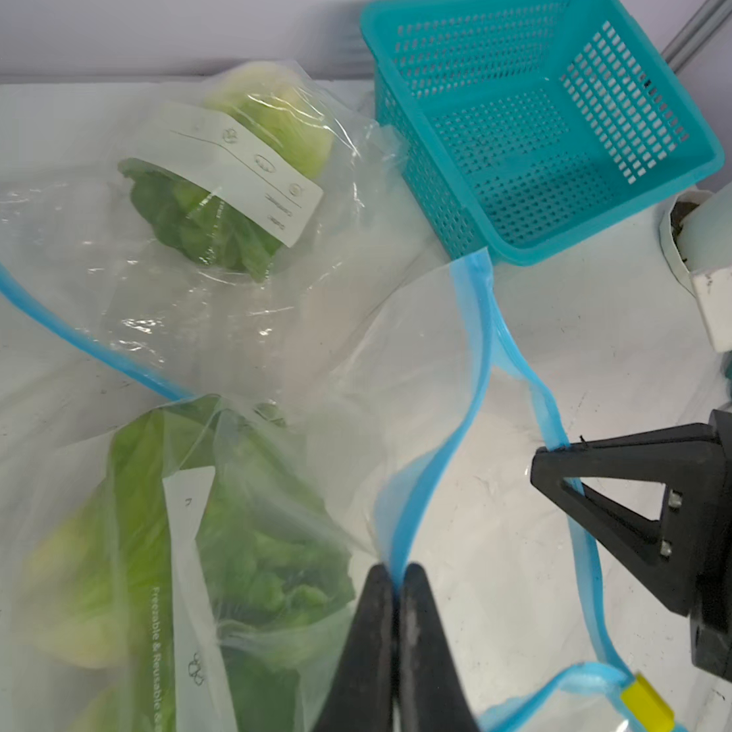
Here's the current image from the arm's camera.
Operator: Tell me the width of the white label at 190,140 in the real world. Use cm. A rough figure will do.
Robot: Around 5 centimeters, I'd say.
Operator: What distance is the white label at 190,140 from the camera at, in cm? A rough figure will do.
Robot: Approximately 31 centimeters.
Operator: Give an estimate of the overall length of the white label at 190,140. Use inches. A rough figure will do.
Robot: My estimate is 5 inches.
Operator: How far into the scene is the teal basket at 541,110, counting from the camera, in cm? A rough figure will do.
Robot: The depth is 57 centimeters.
